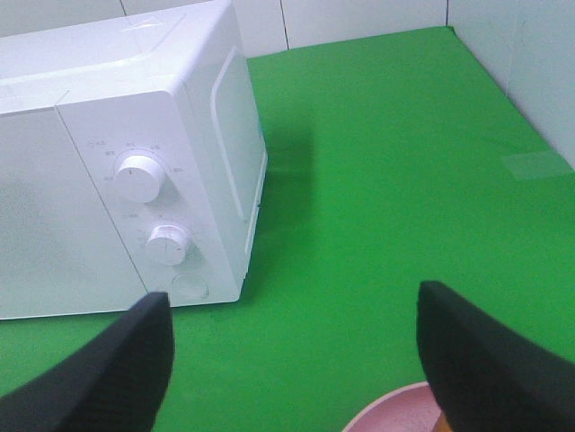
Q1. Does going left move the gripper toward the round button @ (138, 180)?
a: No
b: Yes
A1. b

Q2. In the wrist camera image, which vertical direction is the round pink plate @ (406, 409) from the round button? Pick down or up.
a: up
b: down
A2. b

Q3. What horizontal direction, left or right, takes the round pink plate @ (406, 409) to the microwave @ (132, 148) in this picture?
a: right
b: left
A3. b

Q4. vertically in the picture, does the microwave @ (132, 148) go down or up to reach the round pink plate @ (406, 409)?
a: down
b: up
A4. a

